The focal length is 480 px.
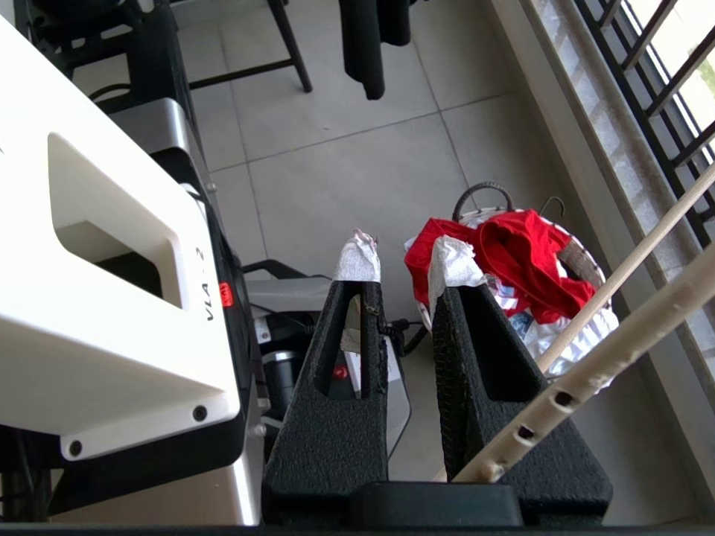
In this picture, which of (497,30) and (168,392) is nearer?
(168,392)

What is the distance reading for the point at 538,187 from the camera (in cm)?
137.2

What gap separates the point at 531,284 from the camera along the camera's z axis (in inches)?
35.44

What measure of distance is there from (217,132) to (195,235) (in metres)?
1.24

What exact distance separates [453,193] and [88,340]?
1.26 meters

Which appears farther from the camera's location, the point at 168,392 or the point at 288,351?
the point at 288,351

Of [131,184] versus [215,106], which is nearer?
[131,184]

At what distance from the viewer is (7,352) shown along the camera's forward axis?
20.9 cm

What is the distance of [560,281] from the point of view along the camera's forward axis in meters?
0.88

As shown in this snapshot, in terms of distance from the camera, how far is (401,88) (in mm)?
1529

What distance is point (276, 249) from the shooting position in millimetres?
1400

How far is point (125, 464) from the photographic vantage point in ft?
1.20

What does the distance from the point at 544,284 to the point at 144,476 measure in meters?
0.73

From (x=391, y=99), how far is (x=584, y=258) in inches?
32.79

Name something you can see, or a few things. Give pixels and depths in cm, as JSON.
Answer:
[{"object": "basket", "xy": [582, 261], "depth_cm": 96.0}]

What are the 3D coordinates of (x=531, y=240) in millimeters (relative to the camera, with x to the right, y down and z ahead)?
(321, -52, 896)

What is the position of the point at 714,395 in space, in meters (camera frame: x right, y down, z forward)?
(0.688, 0.246, 0.921)

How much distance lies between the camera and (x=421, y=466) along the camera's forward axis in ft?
3.89
